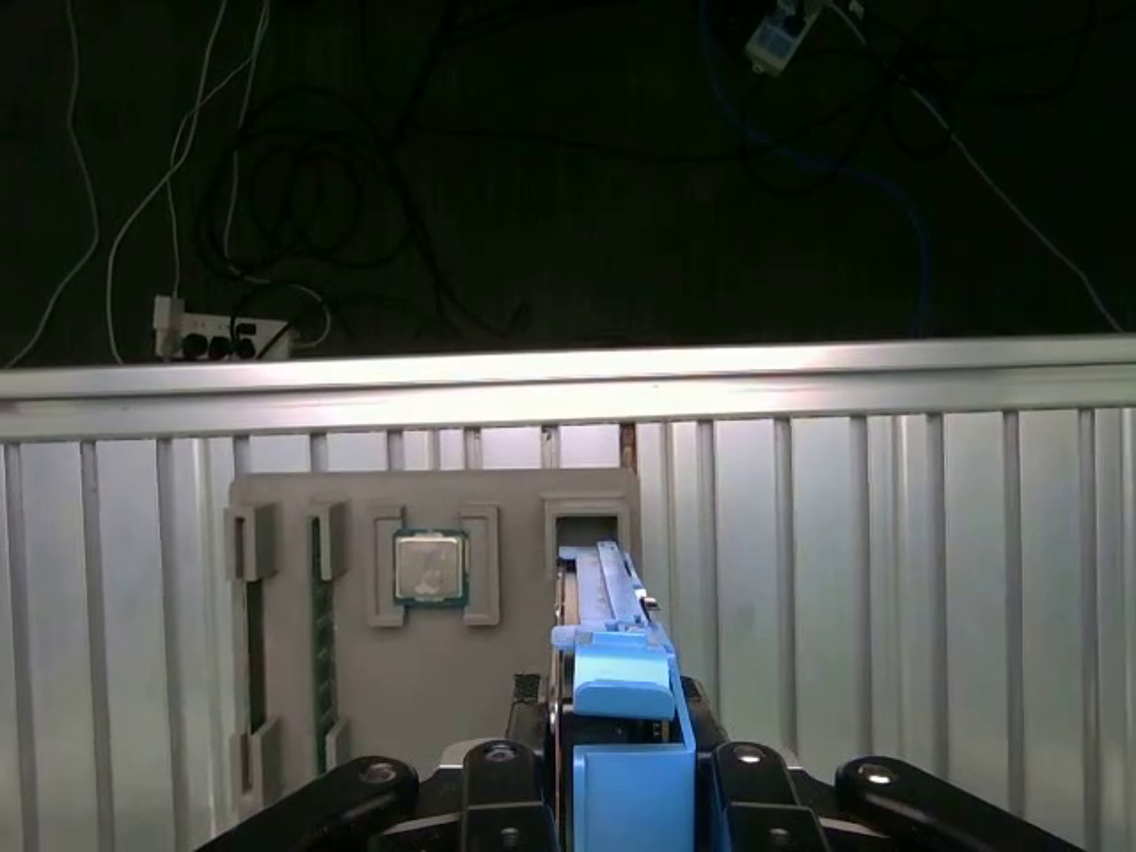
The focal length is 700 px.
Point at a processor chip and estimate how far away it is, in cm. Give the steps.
Position in the image: (428, 554)
Edges: (430, 531), (430, 604)
Apparent size = 604 − 531 = 73 px
Actual size ≈ 3.6 cm
Distance from the camera = focal length × actual size / apparent size = 700 × 3.6 / 73 = 34.5 cm
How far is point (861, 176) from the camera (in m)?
1.198
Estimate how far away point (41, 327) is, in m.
1.210
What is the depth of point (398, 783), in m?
0.100
